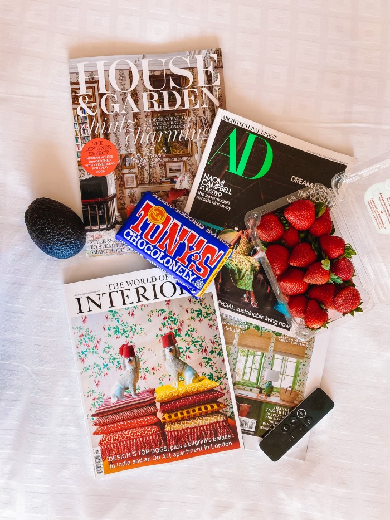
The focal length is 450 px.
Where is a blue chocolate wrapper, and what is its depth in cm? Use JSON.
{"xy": [174, 243], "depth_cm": 63.7}
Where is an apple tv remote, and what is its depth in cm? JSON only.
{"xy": [296, 424], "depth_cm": 67.5}
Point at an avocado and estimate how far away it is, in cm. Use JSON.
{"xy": [55, 228], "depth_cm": 61.0}
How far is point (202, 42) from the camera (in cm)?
66.4
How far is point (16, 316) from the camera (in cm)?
65.9
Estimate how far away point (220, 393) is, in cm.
67.4
